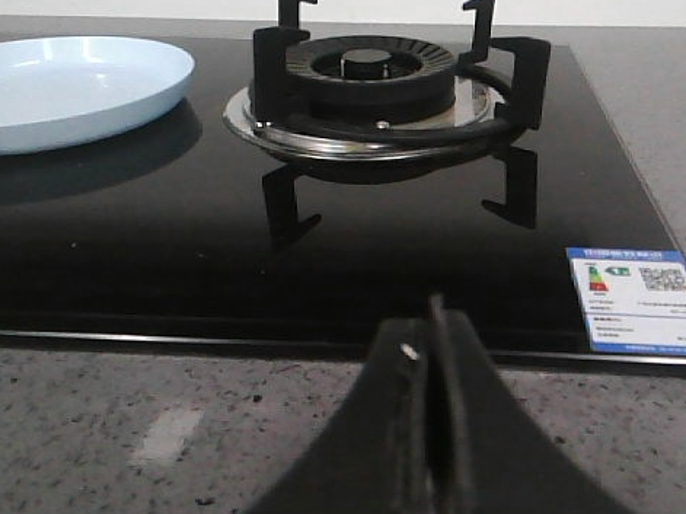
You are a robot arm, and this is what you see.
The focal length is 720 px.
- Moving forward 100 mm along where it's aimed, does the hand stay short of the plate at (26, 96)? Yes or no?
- Yes
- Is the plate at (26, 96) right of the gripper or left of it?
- To center on the plate at (26, 96), the arm must translate left.
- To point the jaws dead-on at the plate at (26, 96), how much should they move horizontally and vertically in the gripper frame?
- To center the plate at (26, 96) on the tool axis, the gripper moves 249 mm to the left and 43 mm down.
